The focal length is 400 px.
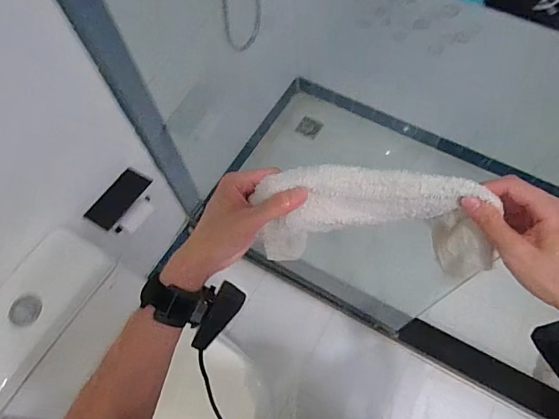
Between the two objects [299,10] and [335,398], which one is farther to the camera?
[299,10]

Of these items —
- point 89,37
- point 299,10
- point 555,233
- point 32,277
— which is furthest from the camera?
point 299,10

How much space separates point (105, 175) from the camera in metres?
0.966

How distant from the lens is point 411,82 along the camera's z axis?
156.0cm

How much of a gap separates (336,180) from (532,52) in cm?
144.5

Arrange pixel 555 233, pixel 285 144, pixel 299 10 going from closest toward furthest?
pixel 555 233 → pixel 299 10 → pixel 285 144

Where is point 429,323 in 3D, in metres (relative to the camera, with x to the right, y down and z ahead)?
(0.506, 0.385, 1.344)

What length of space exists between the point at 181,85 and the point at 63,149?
356 mm

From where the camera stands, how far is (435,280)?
4.347 feet

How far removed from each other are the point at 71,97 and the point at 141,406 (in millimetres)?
632

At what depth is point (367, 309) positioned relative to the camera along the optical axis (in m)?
1.382

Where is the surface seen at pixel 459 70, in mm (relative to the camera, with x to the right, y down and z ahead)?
(667, -517, 1479)

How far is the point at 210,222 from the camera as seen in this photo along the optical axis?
37.1 cm

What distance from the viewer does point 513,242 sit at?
33.0 cm

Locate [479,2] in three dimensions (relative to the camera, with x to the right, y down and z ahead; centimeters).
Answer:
(16.7, -17.2, 33.3)

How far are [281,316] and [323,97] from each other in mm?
927

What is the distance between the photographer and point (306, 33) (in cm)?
157.8

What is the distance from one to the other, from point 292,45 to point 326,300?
3.292ft

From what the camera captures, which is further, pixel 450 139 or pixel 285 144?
pixel 285 144

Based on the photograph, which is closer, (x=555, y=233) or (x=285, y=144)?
(x=555, y=233)

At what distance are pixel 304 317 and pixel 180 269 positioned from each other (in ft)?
3.563

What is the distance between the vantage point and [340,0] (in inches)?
59.16

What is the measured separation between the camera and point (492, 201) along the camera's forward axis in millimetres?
343
